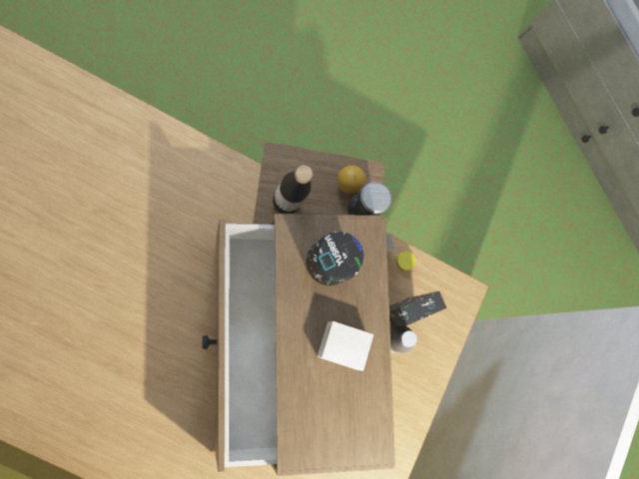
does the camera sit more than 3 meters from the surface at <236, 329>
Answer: no
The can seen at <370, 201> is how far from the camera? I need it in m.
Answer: The can seen at <370, 201> lies at roughly 1.26 meters from the camera.
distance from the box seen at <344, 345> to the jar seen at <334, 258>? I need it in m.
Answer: Between the box seen at <344, 345> and the jar seen at <334, 258>, the distance is 0.16 meters.
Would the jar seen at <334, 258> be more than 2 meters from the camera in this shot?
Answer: no
